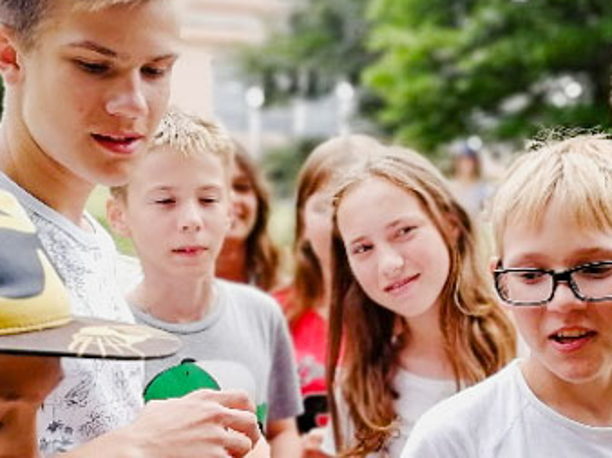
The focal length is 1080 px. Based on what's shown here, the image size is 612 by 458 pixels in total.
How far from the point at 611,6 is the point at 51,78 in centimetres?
1325

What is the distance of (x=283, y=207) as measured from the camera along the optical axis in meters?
29.1

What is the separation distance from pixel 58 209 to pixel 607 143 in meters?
1.28

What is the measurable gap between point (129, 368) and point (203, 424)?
1.05 feet

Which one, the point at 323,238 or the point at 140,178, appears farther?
the point at 323,238

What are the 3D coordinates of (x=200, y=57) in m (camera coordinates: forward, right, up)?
(4.11, -0.39, 0.64)

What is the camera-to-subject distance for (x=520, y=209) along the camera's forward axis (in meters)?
2.43

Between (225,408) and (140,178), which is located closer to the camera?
(225,408)

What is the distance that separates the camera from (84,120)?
2.26m

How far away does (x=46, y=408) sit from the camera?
7.07 feet

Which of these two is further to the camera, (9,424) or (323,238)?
(323,238)

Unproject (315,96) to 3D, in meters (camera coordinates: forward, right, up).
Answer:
(28.59, 0.29, 3.44)

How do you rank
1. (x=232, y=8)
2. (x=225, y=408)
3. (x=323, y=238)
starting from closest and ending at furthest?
(x=225, y=408) < (x=323, y=238) < (x=232, y=8)

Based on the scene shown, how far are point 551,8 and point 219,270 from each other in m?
11.6

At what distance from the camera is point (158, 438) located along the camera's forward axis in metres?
2.09

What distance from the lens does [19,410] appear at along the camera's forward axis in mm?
1499

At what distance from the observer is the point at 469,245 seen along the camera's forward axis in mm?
3566

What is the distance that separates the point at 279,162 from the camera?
25.7 metres

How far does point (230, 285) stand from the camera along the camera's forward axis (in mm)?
3623

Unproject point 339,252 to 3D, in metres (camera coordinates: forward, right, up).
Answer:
(3.75, 0.12, -0.08)

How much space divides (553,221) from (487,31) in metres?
13.7

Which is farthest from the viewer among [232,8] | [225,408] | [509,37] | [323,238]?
[232,8]

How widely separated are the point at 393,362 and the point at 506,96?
1320cm
